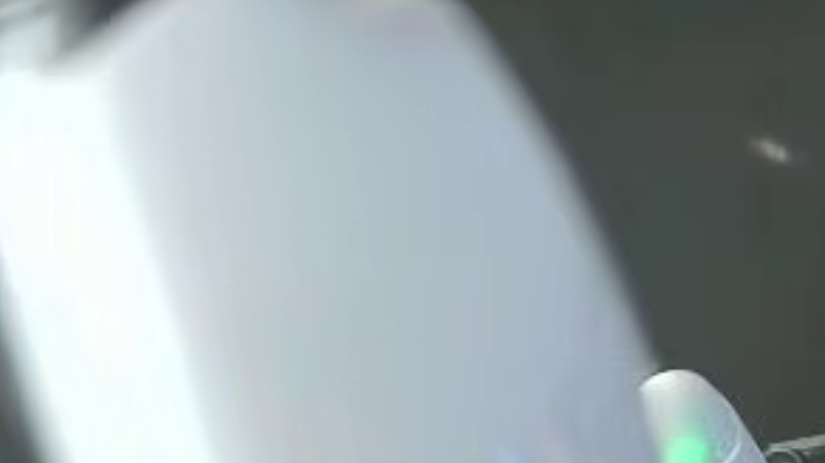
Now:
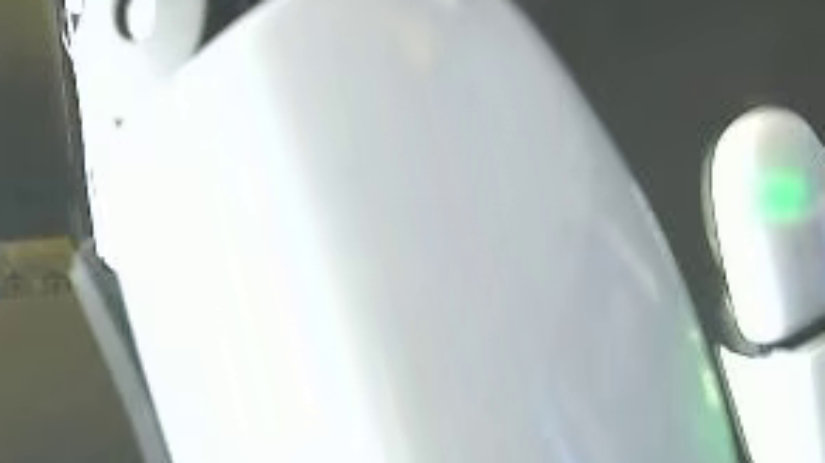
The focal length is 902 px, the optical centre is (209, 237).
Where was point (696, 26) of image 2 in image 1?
[660, 131]
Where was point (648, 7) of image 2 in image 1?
[611, 116]
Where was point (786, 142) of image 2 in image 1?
[692, 403]
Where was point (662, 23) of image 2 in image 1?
[627, 131]
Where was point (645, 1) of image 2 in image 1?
[608, 111]
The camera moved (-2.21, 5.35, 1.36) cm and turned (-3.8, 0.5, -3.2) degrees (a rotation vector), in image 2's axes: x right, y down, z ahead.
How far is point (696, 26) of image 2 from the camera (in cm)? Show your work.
Same point in image 1: (660, 131)
Lens distortion: too large to triangulate
Depth by eye ≈ 69.4 cm
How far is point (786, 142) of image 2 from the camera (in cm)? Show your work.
Same point in image 1: (692, 403)
Lens distortion: too large to triangulate
Depth by eye ≈ 20.5 cm
